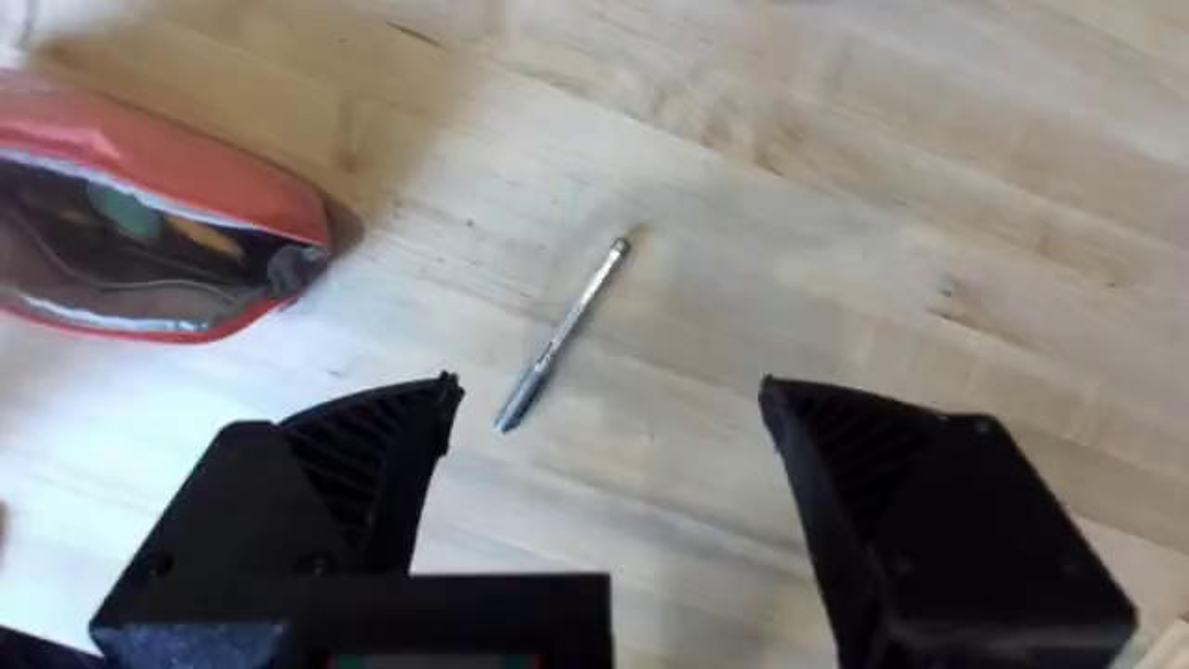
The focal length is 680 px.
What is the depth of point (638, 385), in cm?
43.6
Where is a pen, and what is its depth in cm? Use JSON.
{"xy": [563, 335], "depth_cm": 42.5}
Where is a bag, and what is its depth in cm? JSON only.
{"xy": [160, 235], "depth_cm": 36.4}
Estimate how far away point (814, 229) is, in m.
0.419
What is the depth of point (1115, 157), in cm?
41.5
